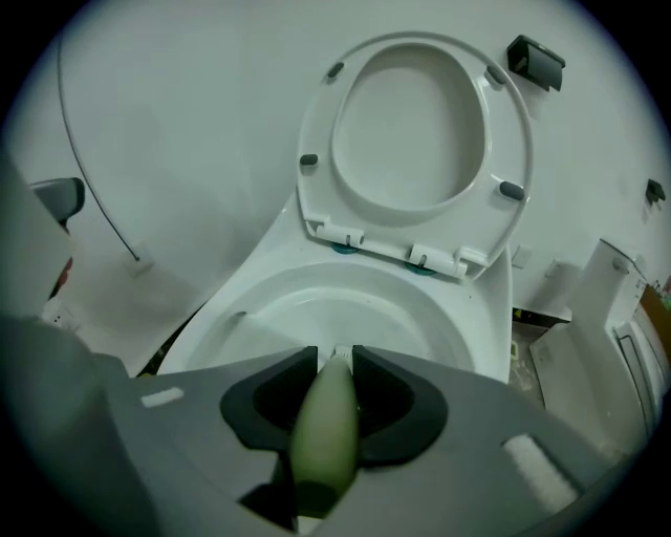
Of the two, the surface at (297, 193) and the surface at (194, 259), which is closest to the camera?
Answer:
The surface at (297, 193)
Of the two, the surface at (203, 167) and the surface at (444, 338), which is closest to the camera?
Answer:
The surface at (444, 338)
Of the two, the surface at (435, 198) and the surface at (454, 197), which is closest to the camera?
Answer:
The surface at (454, 197)
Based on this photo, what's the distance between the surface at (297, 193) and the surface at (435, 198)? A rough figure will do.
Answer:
~0.24 m
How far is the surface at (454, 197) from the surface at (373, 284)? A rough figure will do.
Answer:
~0.18 m
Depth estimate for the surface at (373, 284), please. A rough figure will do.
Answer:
~0.27 m
